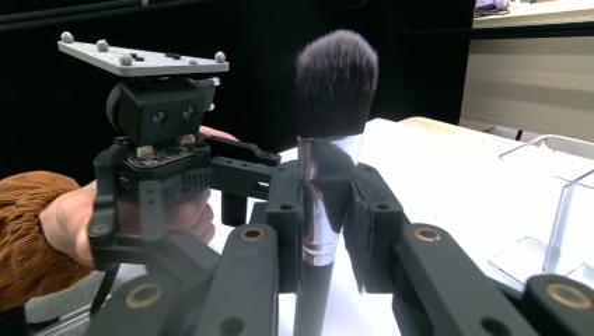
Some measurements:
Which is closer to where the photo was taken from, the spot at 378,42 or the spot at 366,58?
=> the spot at 366,58
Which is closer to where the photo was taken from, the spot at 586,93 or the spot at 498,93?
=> the spot at 586,93
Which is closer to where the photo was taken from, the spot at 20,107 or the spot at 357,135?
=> the spot at 357,135
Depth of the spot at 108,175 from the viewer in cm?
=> 16.0cm from the camera.
